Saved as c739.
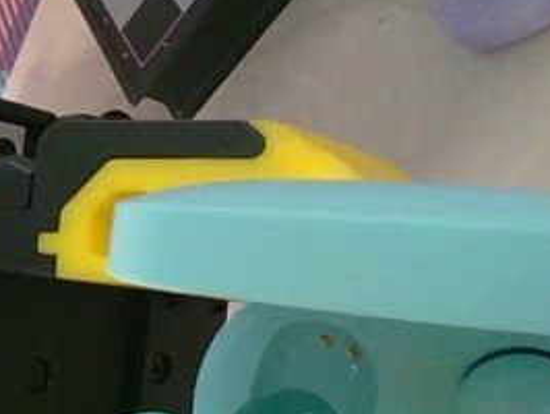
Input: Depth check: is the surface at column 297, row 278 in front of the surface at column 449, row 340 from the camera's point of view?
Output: Yes.
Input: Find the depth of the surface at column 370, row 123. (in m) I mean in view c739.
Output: 0.40 meters.
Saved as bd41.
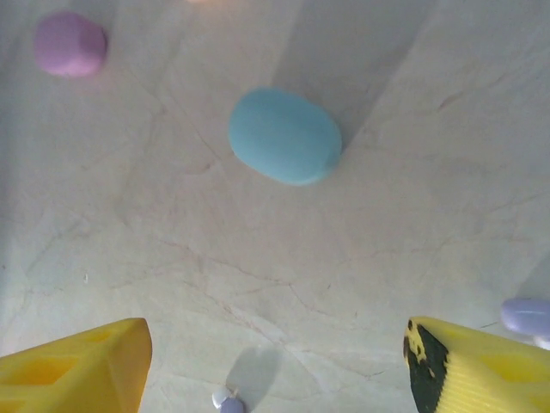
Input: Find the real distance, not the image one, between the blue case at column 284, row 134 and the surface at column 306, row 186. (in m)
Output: 0.04 meters.
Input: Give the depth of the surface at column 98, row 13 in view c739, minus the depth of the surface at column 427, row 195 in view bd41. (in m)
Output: 0.36 meters.
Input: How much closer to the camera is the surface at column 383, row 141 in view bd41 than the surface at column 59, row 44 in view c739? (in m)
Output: 0.45 meters.
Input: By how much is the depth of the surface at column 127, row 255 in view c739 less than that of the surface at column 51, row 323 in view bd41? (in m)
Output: 0.23 meters.
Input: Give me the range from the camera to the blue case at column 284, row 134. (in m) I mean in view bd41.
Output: 0.16 meters.
